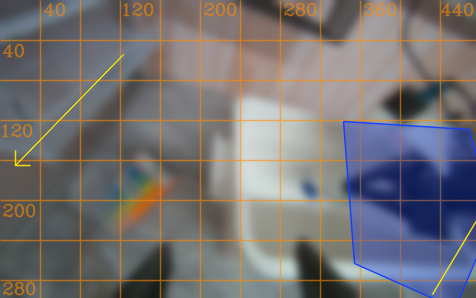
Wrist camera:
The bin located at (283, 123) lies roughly 10 inches from the fingertips.
